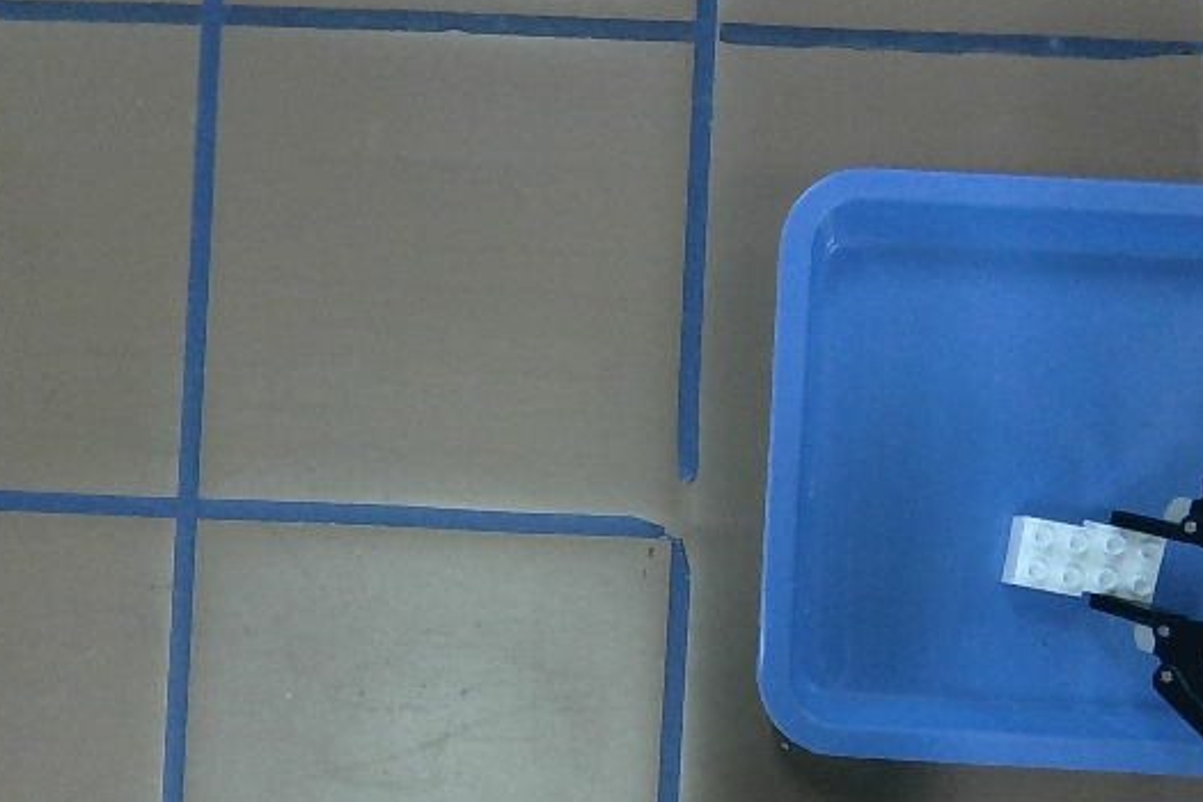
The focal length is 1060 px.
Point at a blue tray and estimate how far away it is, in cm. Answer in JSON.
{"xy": [1055, 347], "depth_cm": 50.9}
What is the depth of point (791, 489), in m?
0.481
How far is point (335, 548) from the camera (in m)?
0.517
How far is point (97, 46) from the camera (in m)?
0.520
